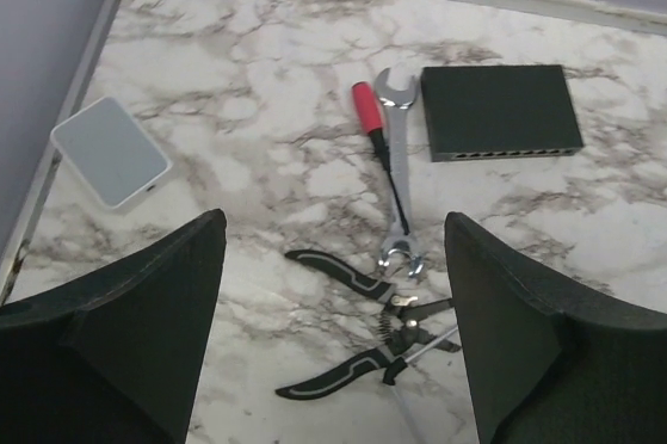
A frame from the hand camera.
Relative to the gripper, the wrench is on the right.
The approach-axis offset between the TCP and the wrench is 11.4 inches.
To grasp the black box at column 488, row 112, the jaws have to slide right.
Relative to the jaws, the side-to-side position of the red-handled screwdriver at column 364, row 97 is 0.6 inches right.
